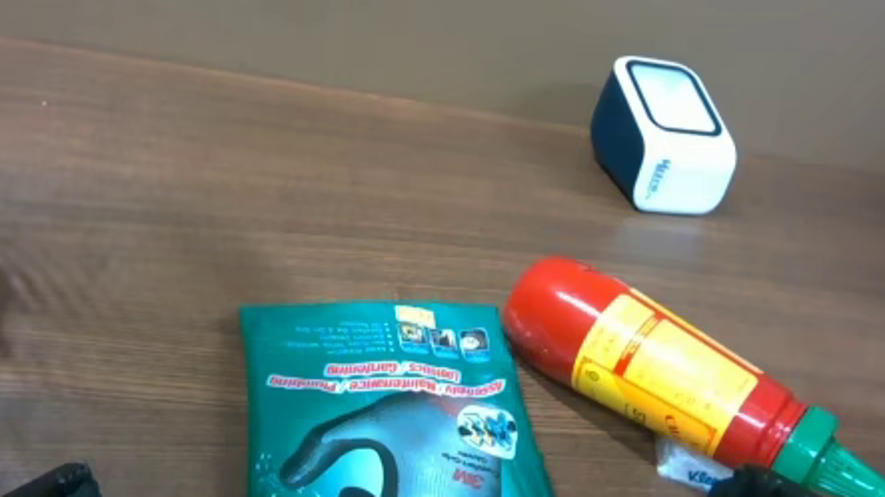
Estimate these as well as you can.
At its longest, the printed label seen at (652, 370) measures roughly seven centimetres.
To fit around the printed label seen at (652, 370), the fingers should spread five centimetres.
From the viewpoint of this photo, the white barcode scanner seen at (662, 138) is fifty-one centimetres away.
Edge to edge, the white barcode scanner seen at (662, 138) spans twelve centimetres.
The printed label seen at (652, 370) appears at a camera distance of thirty centimetres.
